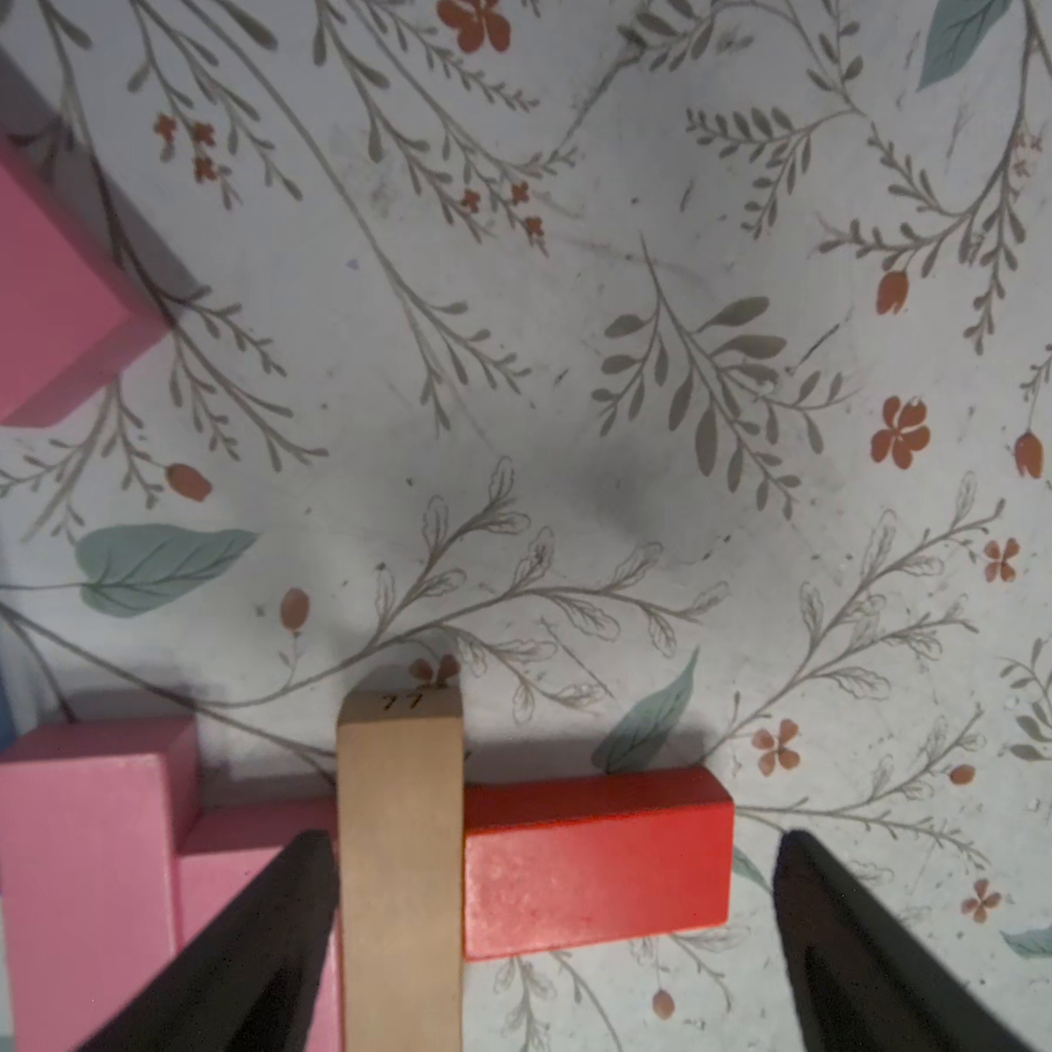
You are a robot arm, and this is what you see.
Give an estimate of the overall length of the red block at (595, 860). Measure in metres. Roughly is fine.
It's about 0.06 metres long.
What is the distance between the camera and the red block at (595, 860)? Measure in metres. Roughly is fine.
Depth: 0.12 metres.
